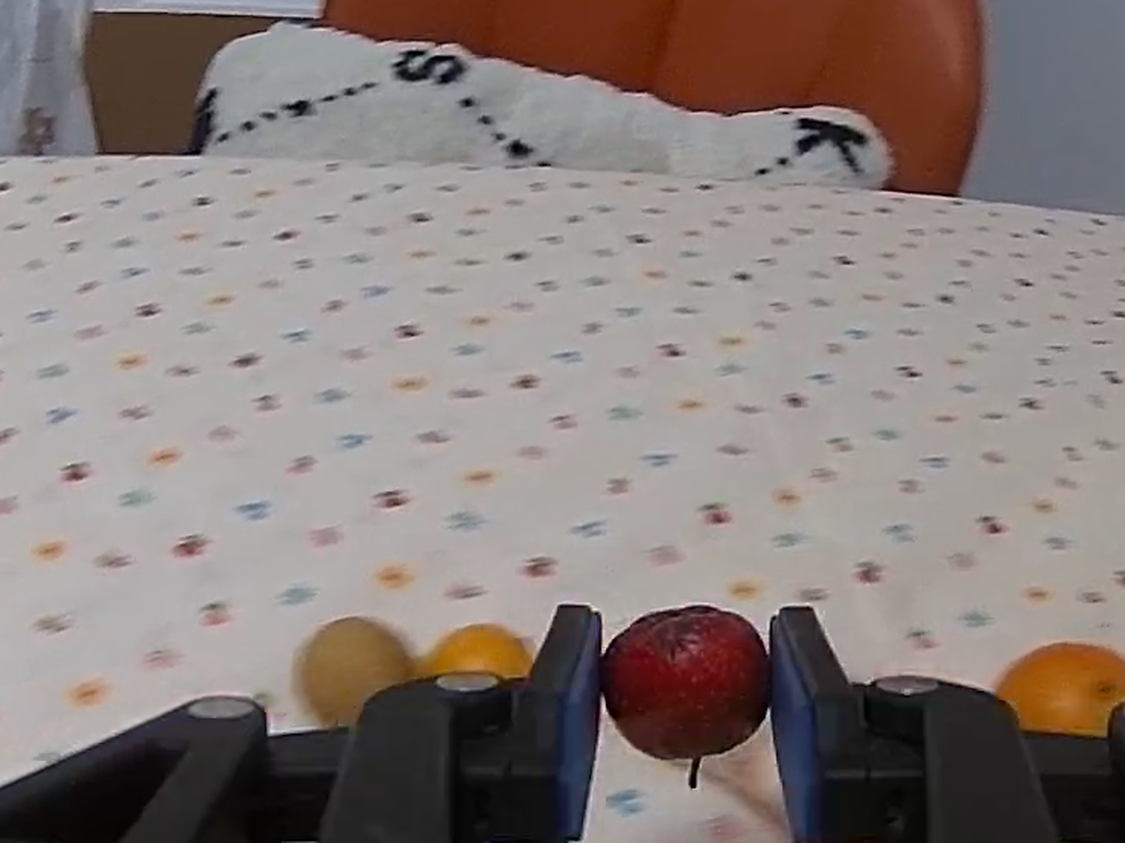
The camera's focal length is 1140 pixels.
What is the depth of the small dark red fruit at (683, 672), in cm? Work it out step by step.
Real size ≈ 2.0 cm
Opposite edges: (667, 610), (706, 754)
Size in the image = √((706 − 667)² + (754 − 610)²) = 149 px
Depth = focal length × real size ÷ size in the image = 1140 × 2.0 ÷ 149 = 15.3 cm
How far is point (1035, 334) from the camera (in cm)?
45.4
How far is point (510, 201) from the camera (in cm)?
46.6
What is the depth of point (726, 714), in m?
0.139
